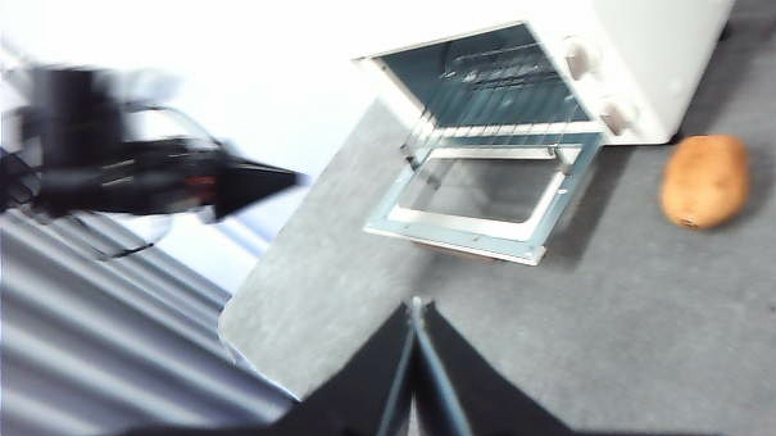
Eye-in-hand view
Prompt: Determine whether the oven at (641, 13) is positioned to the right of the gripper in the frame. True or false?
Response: true

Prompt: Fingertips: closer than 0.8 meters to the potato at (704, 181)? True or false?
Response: true

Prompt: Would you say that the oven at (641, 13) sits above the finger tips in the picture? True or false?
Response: true

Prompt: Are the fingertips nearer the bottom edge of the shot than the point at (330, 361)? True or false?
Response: false

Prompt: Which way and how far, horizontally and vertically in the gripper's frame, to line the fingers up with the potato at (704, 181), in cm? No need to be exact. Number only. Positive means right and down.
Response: (23, 8)

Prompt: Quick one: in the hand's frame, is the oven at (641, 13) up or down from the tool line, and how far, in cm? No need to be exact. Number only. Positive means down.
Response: -4

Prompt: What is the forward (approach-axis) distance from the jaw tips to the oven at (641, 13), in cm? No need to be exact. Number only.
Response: 40

